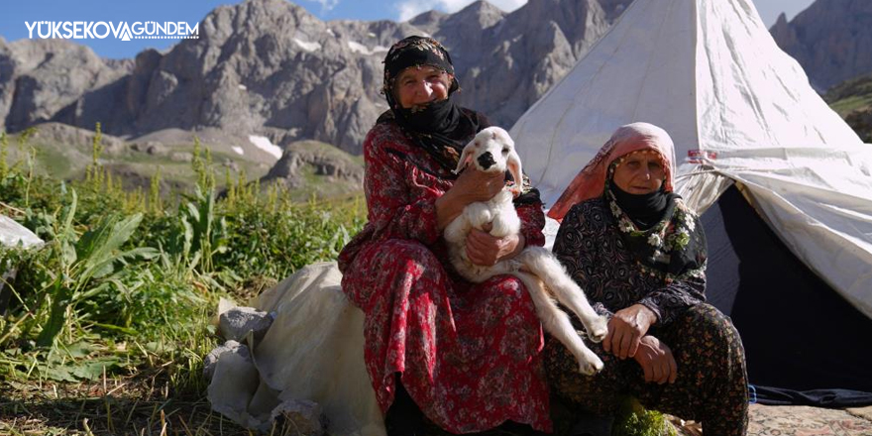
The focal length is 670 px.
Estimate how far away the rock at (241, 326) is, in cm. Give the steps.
Edges: (218, 317), (271, 324)
Real size ≈ 25.9 cm
Size in pixels = √((271 - 218)² + (324 - 317)²) = 53 px
Distance = focal length · real size / size in pixels = 670 · 25.9 / 53 = 327.4 cm
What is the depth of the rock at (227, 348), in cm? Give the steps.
Edges: (203, 368), (249, 349)
Real size ≈ 21.8 cm
Size in pixels = √((249 - 203)² + (368 - 349)²) = 50 px
Distance = focal length · real size / size in pixels = 670 · 21.8 / 50 = 292.1 cm
